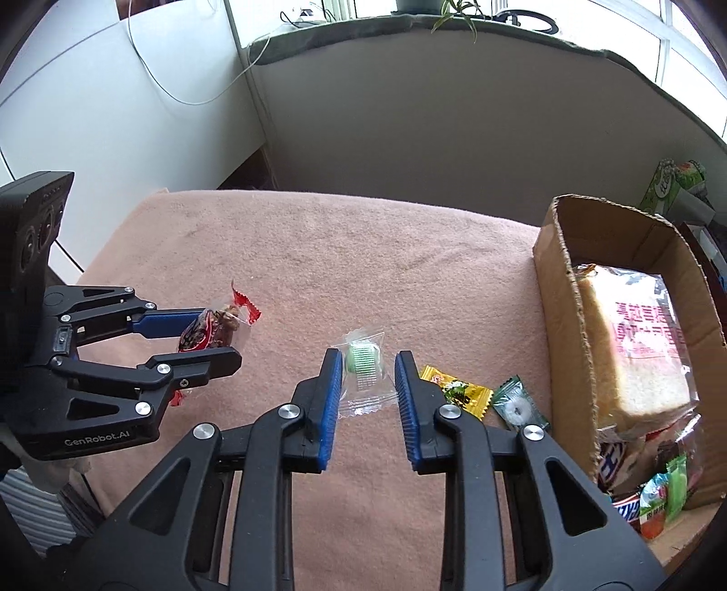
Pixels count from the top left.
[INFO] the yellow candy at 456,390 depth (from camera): 15.3 centimetres
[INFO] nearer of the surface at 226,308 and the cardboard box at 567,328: the cardboard box at 567,328
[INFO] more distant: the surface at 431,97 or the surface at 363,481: the surface at 431,97
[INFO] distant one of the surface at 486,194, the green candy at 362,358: the surface at 486,194
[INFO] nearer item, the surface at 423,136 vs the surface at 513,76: the surface at 513,76
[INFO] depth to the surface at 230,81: 51.5 centimetres
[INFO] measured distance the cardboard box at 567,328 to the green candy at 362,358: 11.6 centimetres
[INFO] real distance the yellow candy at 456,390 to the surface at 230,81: 80.3 centimetres
